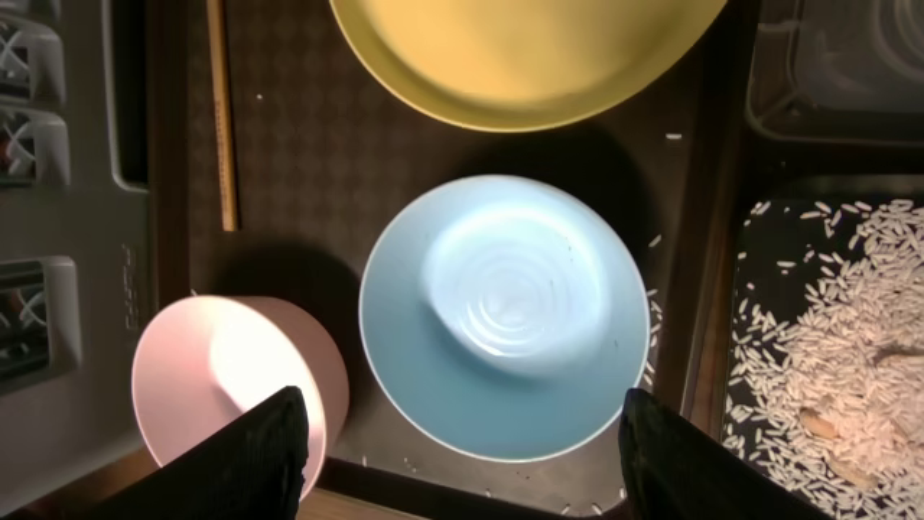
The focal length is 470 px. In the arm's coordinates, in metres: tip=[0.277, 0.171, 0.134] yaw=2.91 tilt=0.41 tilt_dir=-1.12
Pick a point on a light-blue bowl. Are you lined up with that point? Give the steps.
Light-blue bowl: pixel (506, 302)
Spot straight below the gripper: (536, 297)
Gap right in the image ≈ -0.016 m
Gap up in the image ≈ -0.004 m
Image right, in the arm's axes = (cos(yaw), sin(yaw)) = (cos(2.91), sin(2.91)) = (-0.973, 0.230)
Image up, in the arm's axes = (-sin(yaw), cos(yaw)) = (-0.230, -0.973)
Move = gap right × image right + gap up × image up = -0.016 × (-0.973, 0.230) + (-0.004) × (-0.230, -0.973) = (0.016, 0.000) m
Target = tip + move = (0.277, 0.171) + (0.016, 0.000) = (0.293, 0.171) m
Distance to move = √(0.016² + 0.000²) = 0.016 m
Lined up (within 0.02 m)? 0.016 < 0.02, so yes
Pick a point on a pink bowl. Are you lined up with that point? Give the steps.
Pink bowl: pixel (228, 348)
Spot straight below the gripper: (536, 297)
Gap right in the image ≈ -0.187 m
Gap up in the image ≈ -0.043 m
Image right, in the arm's axes = (cos(yaw), sin(yaw)) = (cos(2.91), sin(2.91)) = (-0.973, 0.230)
Image up, in the arm's axes = (-sin(yaw), cos(yaw)) = (-0.230, -0.973)
Move = gap right × image right + gap up × image up = -0.187 × (-0.973, 0.230) + (-0.043) × (-0.230, -0.973) = (0.192, -0.001) m
Target = tip + move = (0.277, 0.171) + (0.192, -0.001) = (0.469, 0.170) m
Distance to move = √(0.192² + (-0.001)²) = 0.192 m
Lined up (within 0.02 m)? 0.192 ≥ 0.02, so no
